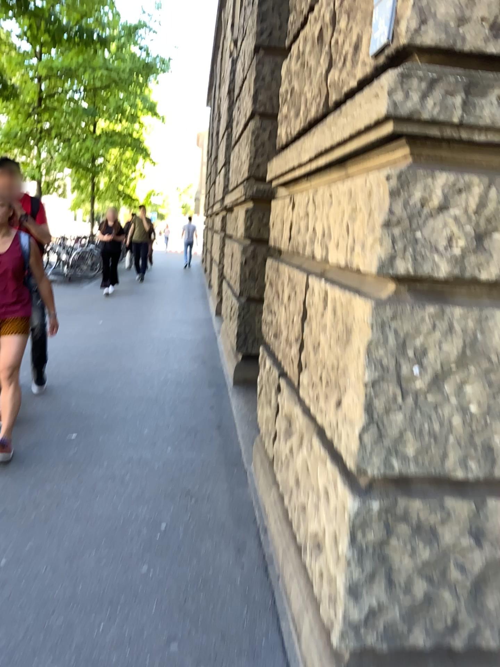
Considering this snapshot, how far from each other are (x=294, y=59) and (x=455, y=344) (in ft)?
5.82

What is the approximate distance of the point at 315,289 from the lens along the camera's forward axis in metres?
1.92

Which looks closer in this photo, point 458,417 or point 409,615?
point 458,417

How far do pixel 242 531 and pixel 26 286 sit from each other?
2.00 metres

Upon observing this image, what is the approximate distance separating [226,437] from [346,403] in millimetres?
2386

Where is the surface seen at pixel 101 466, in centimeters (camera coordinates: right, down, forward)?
(-86, 78, 320)

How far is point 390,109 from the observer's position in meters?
1.23

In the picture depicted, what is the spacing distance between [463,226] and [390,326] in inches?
11.3

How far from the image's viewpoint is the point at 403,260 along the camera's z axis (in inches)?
51.5

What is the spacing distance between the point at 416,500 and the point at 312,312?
2.39ft

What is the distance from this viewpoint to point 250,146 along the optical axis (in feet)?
15.8

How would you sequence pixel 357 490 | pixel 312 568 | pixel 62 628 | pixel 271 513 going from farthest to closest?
pixel 271 513
pixel 62 628
pixel 312 568
pixel 357 490

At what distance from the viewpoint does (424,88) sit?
48.1 inches

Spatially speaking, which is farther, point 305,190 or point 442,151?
point 305,190

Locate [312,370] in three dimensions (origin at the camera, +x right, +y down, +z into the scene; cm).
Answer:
(21, 13, 191)

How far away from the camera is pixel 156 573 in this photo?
2268mm

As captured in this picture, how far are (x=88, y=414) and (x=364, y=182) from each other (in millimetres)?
3165

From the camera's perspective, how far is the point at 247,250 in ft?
16.3

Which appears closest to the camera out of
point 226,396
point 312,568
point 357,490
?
point 357,490

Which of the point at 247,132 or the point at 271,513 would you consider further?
the point at 247,132

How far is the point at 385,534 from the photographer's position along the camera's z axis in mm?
1464

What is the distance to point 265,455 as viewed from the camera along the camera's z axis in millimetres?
2844

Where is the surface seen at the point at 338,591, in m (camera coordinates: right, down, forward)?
(0.23, 0.70, 1.49)
